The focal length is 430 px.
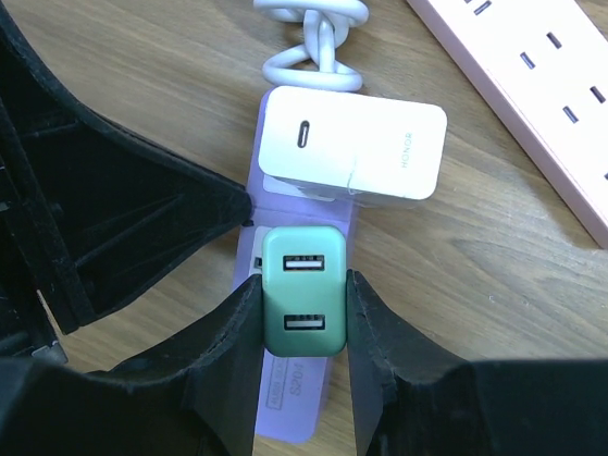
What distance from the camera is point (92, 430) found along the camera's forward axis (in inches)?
1.81

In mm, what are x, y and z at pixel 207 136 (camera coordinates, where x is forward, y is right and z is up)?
(232, -52, 49)

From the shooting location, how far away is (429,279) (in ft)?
0.687

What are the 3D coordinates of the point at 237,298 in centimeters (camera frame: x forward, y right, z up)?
(12.0, -1.8, -2.0)

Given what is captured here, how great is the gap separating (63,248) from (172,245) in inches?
1.75

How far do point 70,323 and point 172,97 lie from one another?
14.2 cm

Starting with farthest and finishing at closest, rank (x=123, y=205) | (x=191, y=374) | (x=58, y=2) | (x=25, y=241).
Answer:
(x=58, y=2) > (x=123, y=205) > (x=25, y=241) > (x=191, y=374)

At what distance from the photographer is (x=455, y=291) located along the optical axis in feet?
0.679

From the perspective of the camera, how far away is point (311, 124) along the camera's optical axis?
0.132 metres

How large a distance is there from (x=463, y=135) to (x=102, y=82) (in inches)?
7.80

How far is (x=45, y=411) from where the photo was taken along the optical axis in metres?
0.039

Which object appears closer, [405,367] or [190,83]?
[405,367]

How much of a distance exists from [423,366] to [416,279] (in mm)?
143

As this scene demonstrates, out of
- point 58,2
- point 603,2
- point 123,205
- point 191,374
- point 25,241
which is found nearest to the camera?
point 191,374

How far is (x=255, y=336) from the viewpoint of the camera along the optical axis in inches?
4.85

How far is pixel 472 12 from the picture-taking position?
17.4 cm

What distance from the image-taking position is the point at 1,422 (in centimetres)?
3.4

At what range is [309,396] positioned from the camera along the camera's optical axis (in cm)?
19.0

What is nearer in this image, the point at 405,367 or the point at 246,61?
the point at 405,367

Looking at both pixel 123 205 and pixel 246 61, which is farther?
pixel 246 61

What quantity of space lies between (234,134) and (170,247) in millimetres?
88

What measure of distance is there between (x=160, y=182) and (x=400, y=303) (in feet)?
0.417

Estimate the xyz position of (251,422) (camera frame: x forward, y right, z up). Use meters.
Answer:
(0.118, -0.014, -0.054)
